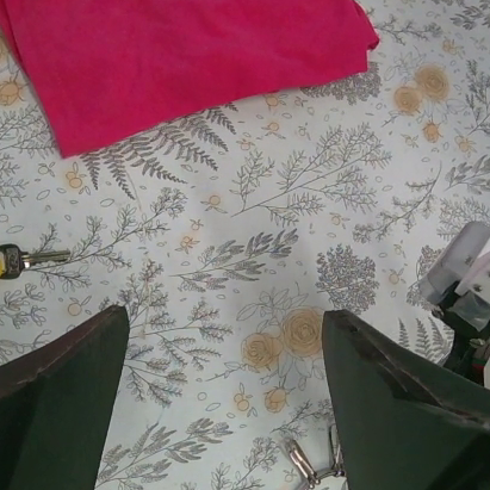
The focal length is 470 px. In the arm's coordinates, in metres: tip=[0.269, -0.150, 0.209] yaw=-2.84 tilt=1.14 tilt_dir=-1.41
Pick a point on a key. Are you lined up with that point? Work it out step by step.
Key: pixel (18, 260)
Spot straight below the gripper: (147, 349)
Gap right in the picture ≈ -0.092 m
Gap up in the picture ≈ 0.058 m
Picture right, in the arm's axes = (cos(yaw), sin(yaw)) = (cos(-2.84), sin(-2.84)) = (-0.955, -0.297)
Picture up, in the arm's axes = (-sin(yaw), cos(yaw)) = (0.297, -0.955)
Move = gap right × picture right + gap up × picture up = -0.092 × (-0.955, -0.297) + 0.058 × (0.297, -0.955) = (0.105, -0.028) m
New position = tip + move = (0.269, -0.150) + (0.105, -0.028) = (0.374, -0.178) m
Length of the move = √(0.105² + (-0.028)²) = 0.109 m
Lined up (within 0.02 m)? 0.109 ≥ 0.02, so no
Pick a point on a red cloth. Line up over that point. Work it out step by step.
Red cloth: pixel (126, 50)
Spot straight below the gripper: (147, 349)
Gap right in the picture ≈ -0.029 m
Gap up in the picture ≈ 0.222 m
Picture right, in the arm's axes = (cos(yaw), sin(yaw)) = (cos(-2.84), sin(-2.84)) = (-0.955, -0.297)
Picture up, in the arm's axes = (-sin(yaw), cos(yaw)) = (0.297, -0.955)
Move = gap right × picture right + gap up × picture up = -0.029 × (-0.955, -0.297) + 0.222 × (0.297, -0.955) = (0.094, -0.203) m
New position = tip + move = (0.269, -0.150) + (0.094, -0.203) = (0.363, -0.353) m
Length of the move = √(0.094² + (-0.203)²) = 0.224 m
Already lined up (within 0.02 m)? 0.224 ≥ 0.02, so no
